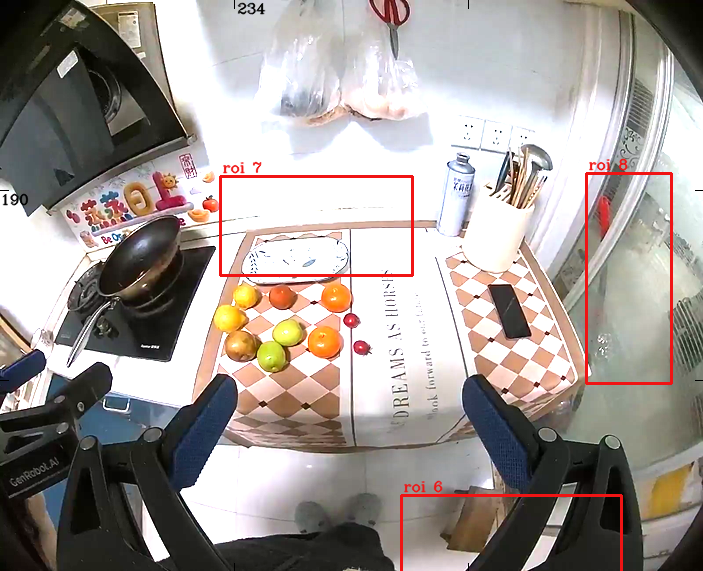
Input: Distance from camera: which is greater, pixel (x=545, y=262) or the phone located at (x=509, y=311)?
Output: Looking at pixel (x=545, y=262) and the phone located at (x=509, y=311), the one further back is pixel (x=545, y=262).
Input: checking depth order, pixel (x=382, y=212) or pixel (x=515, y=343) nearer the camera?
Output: Looking at pixel (x=382, y=212) and pixel (x=515, y=343), the camera sits closer to pixel (x=515, y=343).
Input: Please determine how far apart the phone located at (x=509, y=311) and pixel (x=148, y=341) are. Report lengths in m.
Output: Measured point to point, the phone located at (x=509, y=311) and pixel (x=148, y=341) are 0.918 m apart.
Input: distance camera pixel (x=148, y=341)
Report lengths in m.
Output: The scene depth at pixel (x=148, y=341) is 0.557 m.
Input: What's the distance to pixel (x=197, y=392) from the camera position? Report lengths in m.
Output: The camera is separated from pixel (x=197, y=392) by 0.482 m.
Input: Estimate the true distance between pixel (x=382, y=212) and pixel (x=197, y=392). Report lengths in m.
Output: The distance separating pixel (x=382, y=212) and pixel (x=197, y=392) is roughly 0.693 m.
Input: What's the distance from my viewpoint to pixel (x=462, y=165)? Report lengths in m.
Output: Pixel (x=462, y=165) sits 0.598 m from the camera.
